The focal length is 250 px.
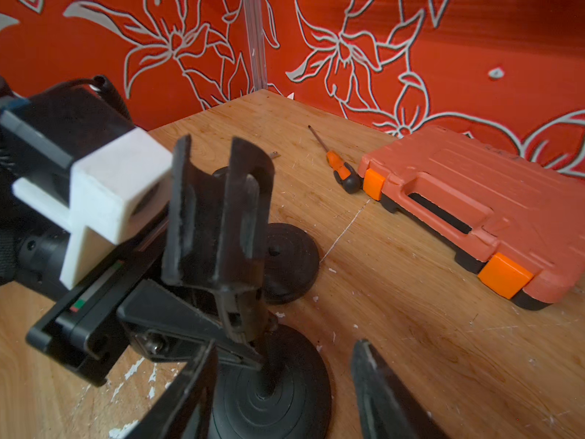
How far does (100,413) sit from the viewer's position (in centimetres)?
22.0

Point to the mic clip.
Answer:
[216, 212]

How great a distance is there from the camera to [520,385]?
0.230 metres

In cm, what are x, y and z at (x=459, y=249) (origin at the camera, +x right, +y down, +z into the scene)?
(20.1, 3.4, 30.3)

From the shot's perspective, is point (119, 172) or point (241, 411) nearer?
point (119, 172)

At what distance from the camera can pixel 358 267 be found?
1.047 ft

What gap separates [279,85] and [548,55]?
0.623 metres

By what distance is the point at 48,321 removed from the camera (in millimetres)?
113

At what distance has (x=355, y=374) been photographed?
95 mm

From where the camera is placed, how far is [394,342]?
10.10 inches

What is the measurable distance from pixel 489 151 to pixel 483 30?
18.6cm

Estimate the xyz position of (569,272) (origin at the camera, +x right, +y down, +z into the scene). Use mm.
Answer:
(259, 46, 239)

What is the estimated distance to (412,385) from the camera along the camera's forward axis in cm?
23.2

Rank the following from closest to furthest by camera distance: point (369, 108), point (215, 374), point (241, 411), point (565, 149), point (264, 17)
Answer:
point (215, 374) → point (241, 411) → point (565, 149) → point (369, 108) → point (264, 17)

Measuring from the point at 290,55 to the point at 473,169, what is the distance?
0.575m

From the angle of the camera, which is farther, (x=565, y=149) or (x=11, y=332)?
(x=565, y=149)

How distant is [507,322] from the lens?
0.876 ft

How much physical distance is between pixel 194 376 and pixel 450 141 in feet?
1.551
